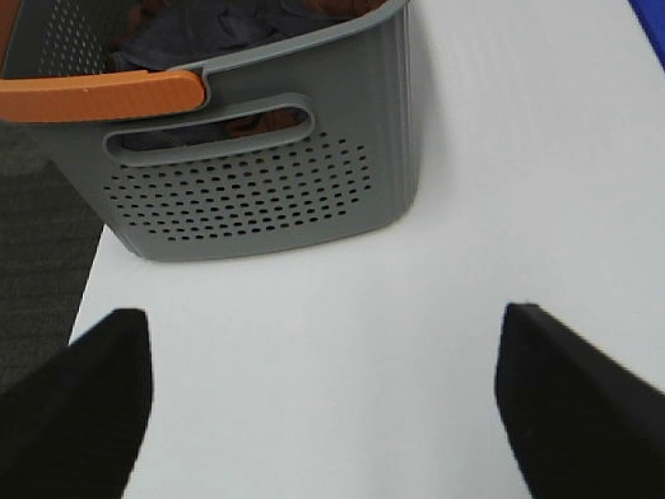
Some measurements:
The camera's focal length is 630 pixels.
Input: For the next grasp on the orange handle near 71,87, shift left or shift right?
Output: left
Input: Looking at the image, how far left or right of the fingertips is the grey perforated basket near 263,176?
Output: left 3.4 cm
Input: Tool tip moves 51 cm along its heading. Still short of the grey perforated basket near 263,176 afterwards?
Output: no
